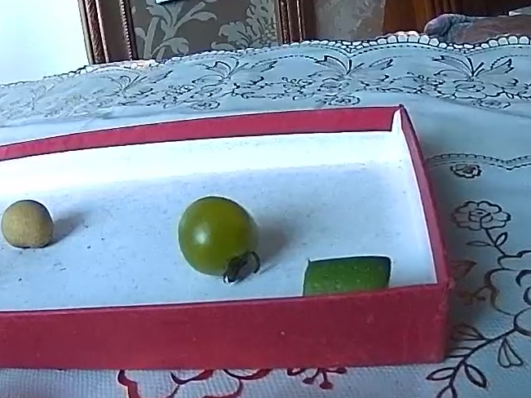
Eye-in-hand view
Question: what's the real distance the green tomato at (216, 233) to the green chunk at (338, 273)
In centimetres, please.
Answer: Around 6.8 centimetres.

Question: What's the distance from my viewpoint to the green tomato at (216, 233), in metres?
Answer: Around 0.249 metres.

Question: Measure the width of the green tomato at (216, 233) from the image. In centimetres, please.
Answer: Around 3.4 centimetres.

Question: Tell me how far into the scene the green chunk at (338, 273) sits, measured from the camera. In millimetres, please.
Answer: Around 208 millimetres.

